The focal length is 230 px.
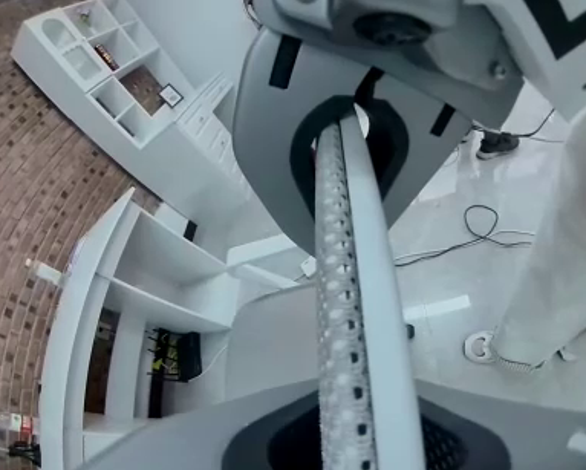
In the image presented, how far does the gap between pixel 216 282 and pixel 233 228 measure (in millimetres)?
509

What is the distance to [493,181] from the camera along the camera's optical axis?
85.0cm

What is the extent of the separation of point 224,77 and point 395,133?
2336 millimetres

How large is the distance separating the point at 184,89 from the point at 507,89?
264.7cm

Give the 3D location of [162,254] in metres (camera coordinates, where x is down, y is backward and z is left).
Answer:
(0.093, -1.227, 0.697)

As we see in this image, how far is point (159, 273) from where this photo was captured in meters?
1.383

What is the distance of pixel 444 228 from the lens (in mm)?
873

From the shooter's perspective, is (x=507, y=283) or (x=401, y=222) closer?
(x=507, y=283)

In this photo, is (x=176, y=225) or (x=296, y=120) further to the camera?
(x=176, y=225)

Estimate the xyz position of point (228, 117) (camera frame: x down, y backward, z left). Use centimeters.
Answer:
(-113.8, -222.7, 65.8)

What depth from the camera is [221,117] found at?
221.1 centimetres

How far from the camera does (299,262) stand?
47.63 inches

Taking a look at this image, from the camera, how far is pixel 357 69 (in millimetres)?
86

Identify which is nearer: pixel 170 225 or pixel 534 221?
pixel 534 221

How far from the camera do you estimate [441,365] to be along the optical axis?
23.97 inches

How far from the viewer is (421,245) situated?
0.894m

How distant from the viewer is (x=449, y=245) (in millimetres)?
822

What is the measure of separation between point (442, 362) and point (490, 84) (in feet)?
2.794

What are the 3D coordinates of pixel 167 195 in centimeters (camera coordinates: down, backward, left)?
(-31.4, -180.5, 98.0)

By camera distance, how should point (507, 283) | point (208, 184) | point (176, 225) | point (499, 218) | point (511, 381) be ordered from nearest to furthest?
point (511, 381) < point (507, 283) < point (499, 218) < point (208, 184) < point (176, 225)

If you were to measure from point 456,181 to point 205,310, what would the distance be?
1.516 m

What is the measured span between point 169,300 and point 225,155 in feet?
3.416

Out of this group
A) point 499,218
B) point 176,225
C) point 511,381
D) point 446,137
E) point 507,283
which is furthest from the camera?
point 176,225
